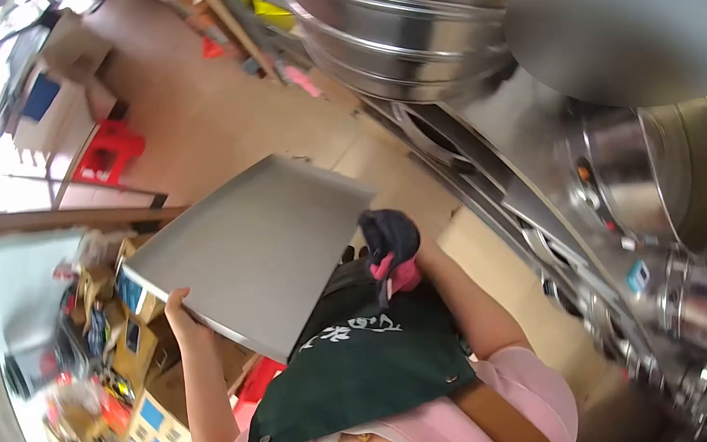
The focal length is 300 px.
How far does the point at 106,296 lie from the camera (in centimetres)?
78.0

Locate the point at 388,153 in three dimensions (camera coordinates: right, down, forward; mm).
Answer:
(158, -307, 1307)

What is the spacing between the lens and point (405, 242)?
0.39 meters

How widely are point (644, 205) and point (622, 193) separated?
6.8cm

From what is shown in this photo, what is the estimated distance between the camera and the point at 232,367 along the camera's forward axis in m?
1.01

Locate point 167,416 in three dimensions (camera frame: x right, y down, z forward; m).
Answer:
(-0.585, 0.579, 0.618)

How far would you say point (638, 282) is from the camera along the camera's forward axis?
529 millimetres

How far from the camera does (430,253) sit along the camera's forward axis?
409 millimetres

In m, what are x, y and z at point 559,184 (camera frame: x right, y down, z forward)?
(0.522, -0.104, 0.614)

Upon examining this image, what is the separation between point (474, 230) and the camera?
4.626 feet

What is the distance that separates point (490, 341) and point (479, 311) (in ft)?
0.17

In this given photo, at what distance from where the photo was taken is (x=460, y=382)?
213 millimetres

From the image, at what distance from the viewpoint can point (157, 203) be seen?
1317 millimetres

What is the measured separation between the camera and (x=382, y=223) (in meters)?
0.39
